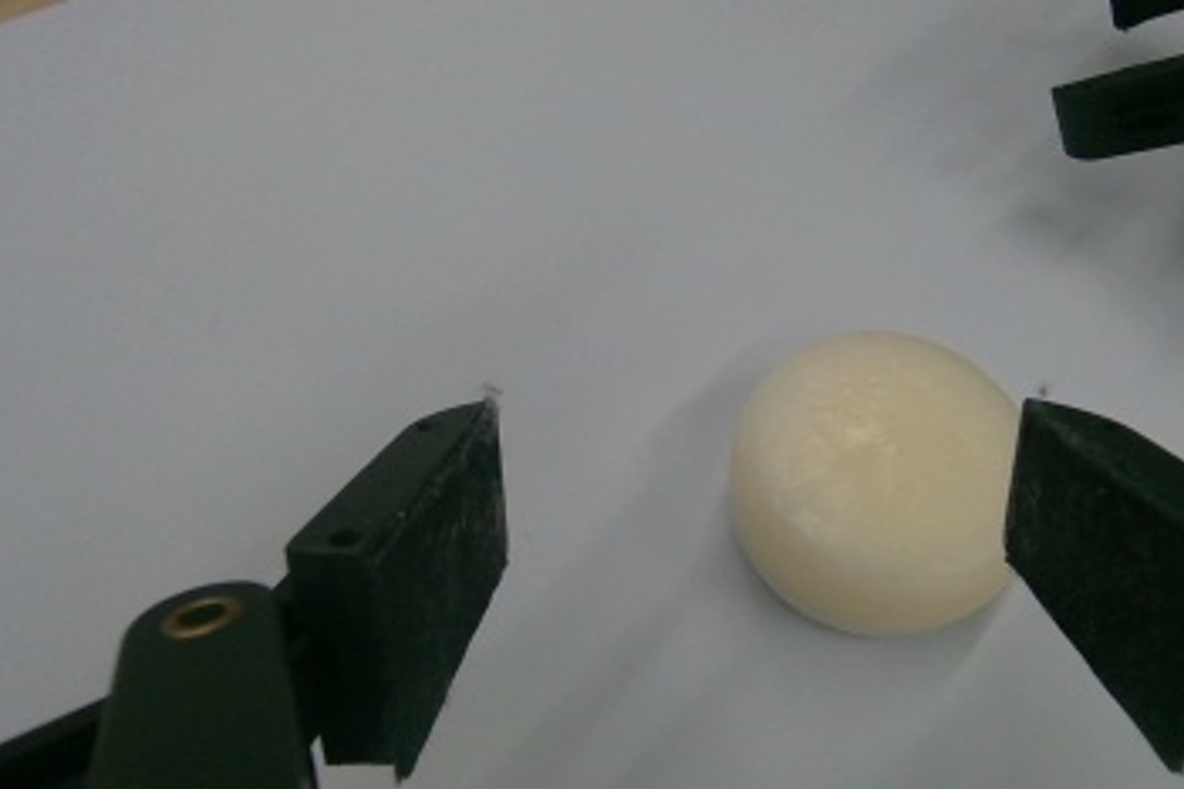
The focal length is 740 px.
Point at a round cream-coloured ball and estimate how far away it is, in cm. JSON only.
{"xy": [871, 483], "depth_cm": 14.7}
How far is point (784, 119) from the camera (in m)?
0.27
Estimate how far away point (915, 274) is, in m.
0.23
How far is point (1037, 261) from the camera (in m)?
0.23
